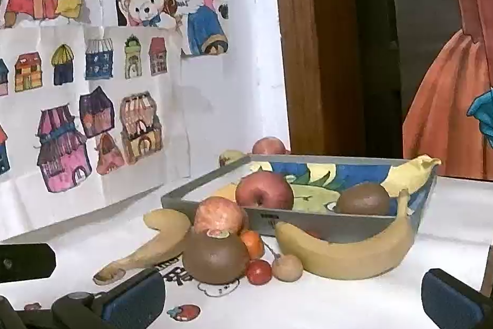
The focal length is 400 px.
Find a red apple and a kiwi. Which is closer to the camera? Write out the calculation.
Red apple: pixel (260, 190), depth ~ 48.1 cm
Kiwi: pixel (215, 257), depth ~ 37.1 cm
Compare the depths: 37.1 < 48.1
Closer: kiwi
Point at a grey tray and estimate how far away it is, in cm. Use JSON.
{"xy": [331, 226], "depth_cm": 43.6}
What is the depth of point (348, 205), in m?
0.47
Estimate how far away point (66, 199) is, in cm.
47.5
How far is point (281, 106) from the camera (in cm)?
82.5
